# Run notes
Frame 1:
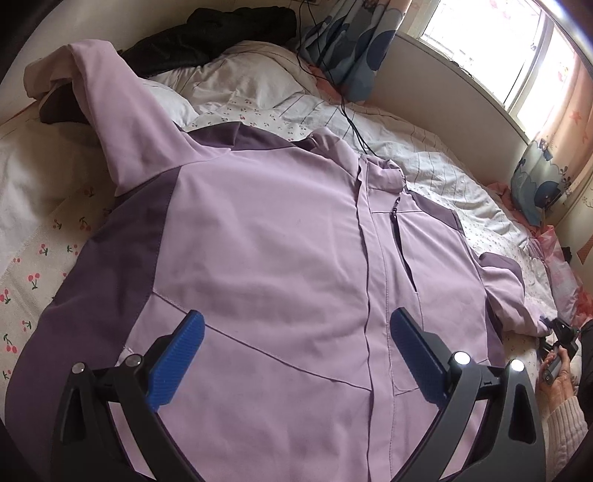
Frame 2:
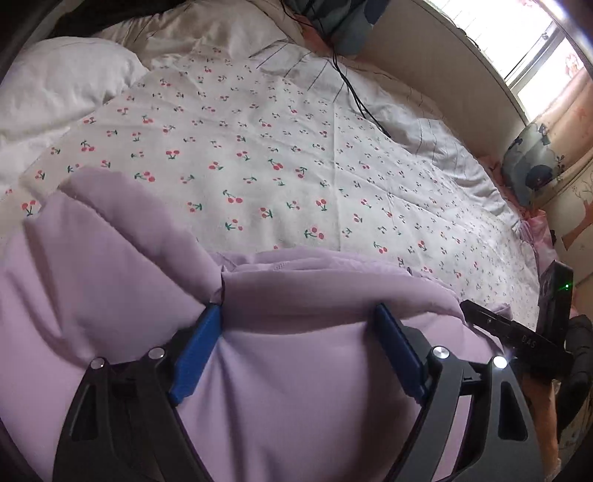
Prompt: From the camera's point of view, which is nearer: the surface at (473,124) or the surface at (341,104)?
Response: surface at (341,104)

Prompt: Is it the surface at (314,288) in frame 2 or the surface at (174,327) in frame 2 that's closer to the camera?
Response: surface at (174,327) in frame 2

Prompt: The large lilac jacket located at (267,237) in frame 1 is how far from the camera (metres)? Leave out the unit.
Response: 0.203

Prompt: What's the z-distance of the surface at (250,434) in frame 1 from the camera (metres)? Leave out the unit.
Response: 0.103

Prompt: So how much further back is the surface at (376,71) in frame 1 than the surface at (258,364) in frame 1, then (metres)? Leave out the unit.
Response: 0.480

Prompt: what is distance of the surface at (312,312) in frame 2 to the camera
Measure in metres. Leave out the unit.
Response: 0.112

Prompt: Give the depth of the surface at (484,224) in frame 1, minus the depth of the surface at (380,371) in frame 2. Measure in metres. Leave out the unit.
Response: 0.425

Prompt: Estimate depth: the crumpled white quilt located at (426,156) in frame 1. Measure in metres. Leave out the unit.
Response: 0.619

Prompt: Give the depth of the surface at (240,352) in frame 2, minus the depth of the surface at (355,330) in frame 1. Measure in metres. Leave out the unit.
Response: -0.074

